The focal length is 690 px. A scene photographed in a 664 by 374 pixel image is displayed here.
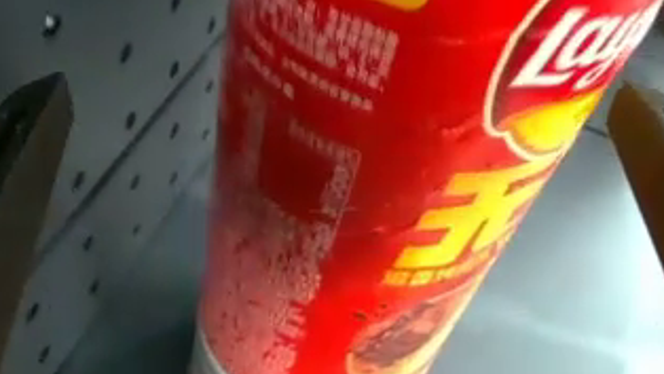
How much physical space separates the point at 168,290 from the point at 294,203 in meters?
0.125

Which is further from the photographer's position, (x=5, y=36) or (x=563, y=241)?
(x=563, y=241)

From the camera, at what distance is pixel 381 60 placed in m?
0.088

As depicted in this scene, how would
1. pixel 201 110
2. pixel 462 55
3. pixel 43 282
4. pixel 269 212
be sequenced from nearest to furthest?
1. pixel 462 55
2. pixel 269 212
3. pixel 43 282
4. pixel 201 110

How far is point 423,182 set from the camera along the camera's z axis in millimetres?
103

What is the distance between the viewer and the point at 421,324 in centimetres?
13.6

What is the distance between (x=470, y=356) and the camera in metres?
0.235

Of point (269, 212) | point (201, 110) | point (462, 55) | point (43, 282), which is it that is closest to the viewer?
point (462, 55)

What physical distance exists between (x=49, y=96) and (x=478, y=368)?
0.561 ft

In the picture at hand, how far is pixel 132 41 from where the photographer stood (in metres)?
0.171

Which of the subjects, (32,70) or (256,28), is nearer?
(256,28)

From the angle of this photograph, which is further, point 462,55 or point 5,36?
point 5,36

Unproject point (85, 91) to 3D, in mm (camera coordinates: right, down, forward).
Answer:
(-58, -22, 157)

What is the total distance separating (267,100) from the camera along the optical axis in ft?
0.341

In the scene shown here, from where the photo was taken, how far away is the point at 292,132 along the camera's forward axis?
0.104m

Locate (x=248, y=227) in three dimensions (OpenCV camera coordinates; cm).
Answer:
(-1.5, 0.7, 12.6)

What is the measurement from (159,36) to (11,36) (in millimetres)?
65

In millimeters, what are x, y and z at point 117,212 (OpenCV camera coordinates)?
(-64, 7, 203)

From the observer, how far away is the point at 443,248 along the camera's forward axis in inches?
4.58

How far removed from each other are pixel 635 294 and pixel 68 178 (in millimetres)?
208

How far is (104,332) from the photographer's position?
0.690ft

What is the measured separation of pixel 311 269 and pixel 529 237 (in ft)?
0.555

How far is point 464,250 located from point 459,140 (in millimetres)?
29
